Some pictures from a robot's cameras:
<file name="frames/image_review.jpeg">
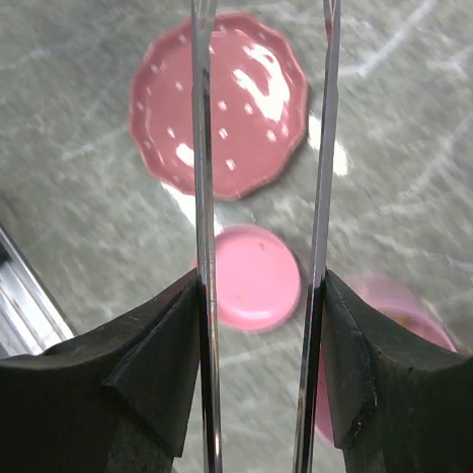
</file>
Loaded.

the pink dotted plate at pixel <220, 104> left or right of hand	Left
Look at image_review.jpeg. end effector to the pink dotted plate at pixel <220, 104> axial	293 mm
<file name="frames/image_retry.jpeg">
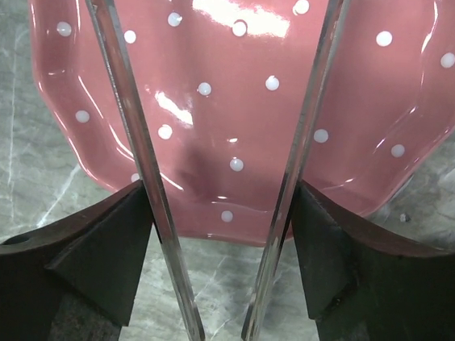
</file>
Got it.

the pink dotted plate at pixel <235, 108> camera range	155 mm
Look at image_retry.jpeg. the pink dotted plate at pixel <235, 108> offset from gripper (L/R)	Right by 6 mm
